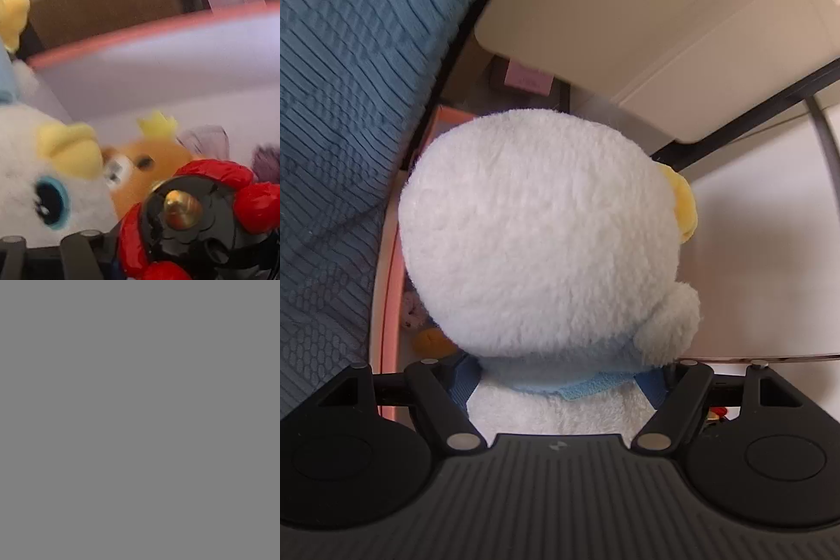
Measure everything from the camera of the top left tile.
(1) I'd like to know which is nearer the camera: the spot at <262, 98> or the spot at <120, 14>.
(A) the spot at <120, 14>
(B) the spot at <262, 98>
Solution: B
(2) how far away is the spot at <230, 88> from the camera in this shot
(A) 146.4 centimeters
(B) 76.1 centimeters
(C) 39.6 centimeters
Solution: C
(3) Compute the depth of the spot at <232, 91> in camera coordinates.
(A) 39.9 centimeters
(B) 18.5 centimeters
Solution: A
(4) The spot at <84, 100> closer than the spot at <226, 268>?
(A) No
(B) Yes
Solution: A
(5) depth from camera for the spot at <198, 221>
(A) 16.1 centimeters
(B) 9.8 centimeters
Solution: B
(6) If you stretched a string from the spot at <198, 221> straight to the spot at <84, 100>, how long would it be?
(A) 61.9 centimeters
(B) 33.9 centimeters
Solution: B
